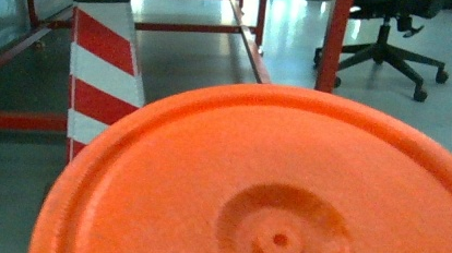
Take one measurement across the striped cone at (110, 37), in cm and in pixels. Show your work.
Actual size ~ 11.7 cm
Edges: (72, 37), (133, 37)
Apparent size = 133 - 72 = 61 px
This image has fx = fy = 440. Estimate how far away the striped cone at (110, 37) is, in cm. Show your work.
Distance = focal length * actual size / apparent size = 440 * 11.7 / 61 = 84.4 cm
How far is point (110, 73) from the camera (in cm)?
87.8
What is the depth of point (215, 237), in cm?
8.0
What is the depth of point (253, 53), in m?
1.941
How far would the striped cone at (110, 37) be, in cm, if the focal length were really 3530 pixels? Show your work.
Distance = focal length * actual size / apparent size = 3530 * 11.7 / 61 = 677.1 cm
